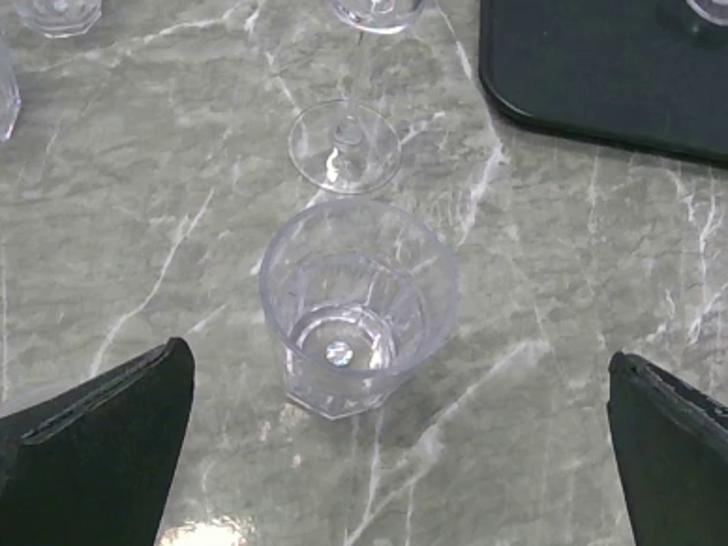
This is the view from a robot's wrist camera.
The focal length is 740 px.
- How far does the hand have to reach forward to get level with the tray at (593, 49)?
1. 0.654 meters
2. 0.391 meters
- 2
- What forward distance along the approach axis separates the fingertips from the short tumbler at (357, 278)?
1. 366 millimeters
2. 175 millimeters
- 2
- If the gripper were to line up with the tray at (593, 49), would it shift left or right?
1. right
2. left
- 1
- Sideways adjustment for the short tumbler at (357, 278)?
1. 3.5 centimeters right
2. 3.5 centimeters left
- 2
